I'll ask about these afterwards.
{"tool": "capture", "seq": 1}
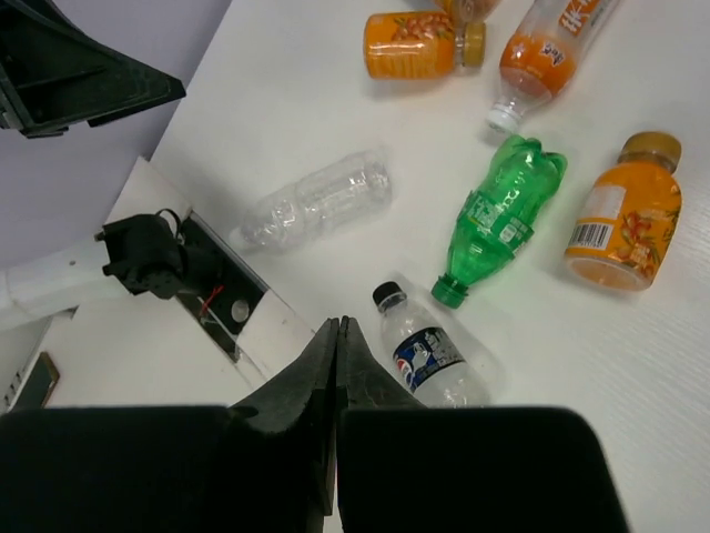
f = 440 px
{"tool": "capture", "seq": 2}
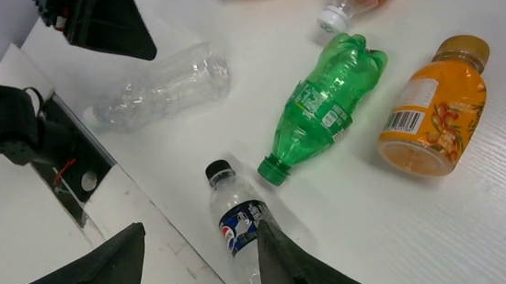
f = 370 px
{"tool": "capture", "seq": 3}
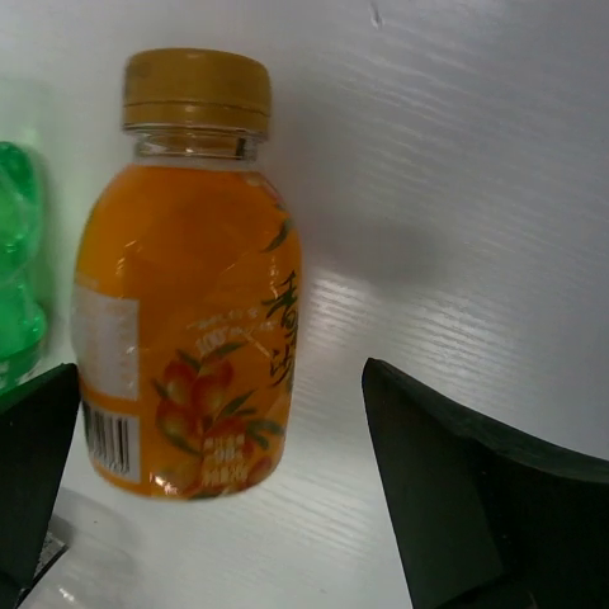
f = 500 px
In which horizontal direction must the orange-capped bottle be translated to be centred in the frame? right
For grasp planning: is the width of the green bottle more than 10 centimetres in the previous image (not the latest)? No.
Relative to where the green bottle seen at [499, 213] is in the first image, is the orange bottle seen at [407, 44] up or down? up
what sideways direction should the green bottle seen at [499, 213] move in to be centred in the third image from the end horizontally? left
